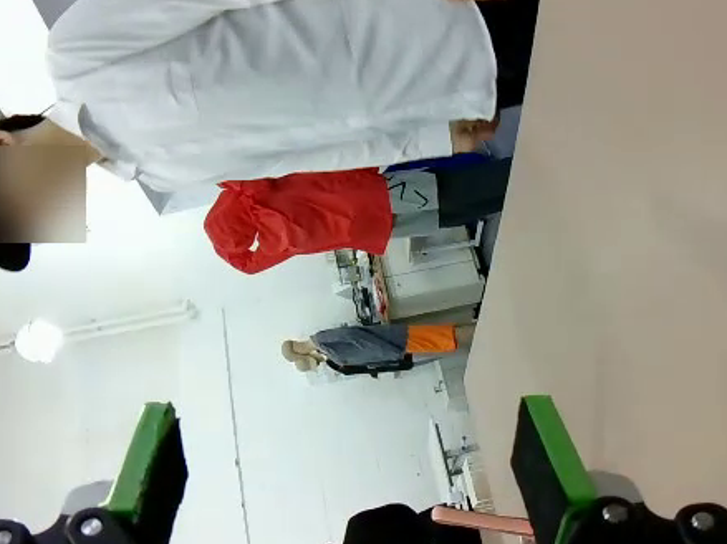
**Question:** Verify: the surface at (28, 371) has smaller depth from the camera than the surface at (471, 12).
**Answer:** No

**Question:** Is the surface at (318, 195) or is the surface at (100, 394) the farther one from the camera?
**Answer:** The surface at (100, 394) is the farther one.

**Question:** What's the camera depth reading for the surface at (351, 339)?
**Answer:** I'd estimate 5.18 meters.

**Question:** Please determine how far apart the surface at (318, 195) and the surface at (471, 12) are.
**Answer:** They're about 1.87 meters apart.

**Question:** Tell me the distance from the viewpoint to the surface at (423, 109).
**Answer:** Depth: 0.91 meters.

**Question:** Along the viewing direction, how far away is the surface at (257, 359)?
**Answer:** The surface at (257, 359) sits about 5.72 meters away.

**Question:** how far the surface at (100, 394) from the surface at (423, 109)
**Answer:** Just about 5.19 meters.

